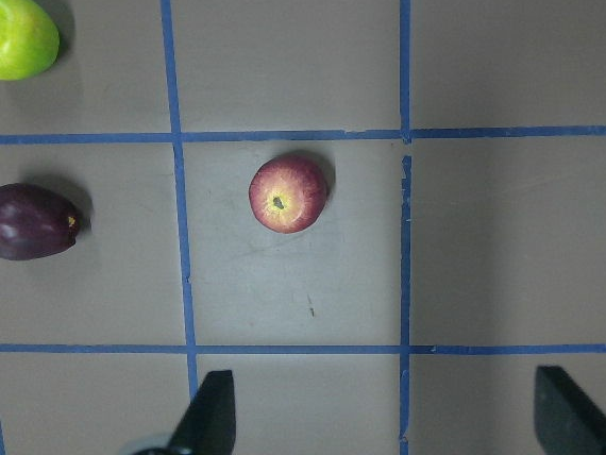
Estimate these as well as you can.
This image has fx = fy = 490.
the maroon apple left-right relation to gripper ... left
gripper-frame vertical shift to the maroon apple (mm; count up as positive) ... 30
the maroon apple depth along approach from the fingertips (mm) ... 305
